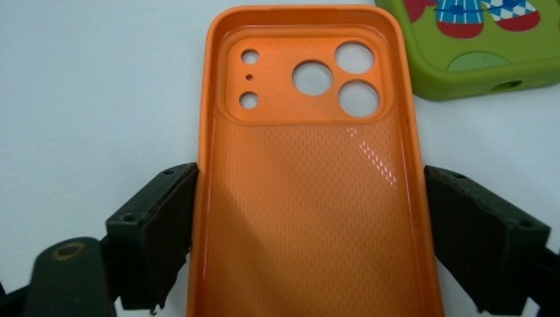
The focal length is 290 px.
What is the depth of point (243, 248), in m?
0.09
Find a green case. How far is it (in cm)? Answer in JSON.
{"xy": [482, 42], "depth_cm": 11.0}
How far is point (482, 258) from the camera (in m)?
0.06
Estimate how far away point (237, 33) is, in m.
0.10
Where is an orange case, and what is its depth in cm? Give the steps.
Position in the image: (312, 234)
Opposite edges: (198, 161), (420, 161)
Span in pixels = 420 − 198 = 222 px
Actual span ≈ 6.7 cm
Depth = focal length × actual span / span in pixels = 290 × 6.7 / 222 = 8.8 cm
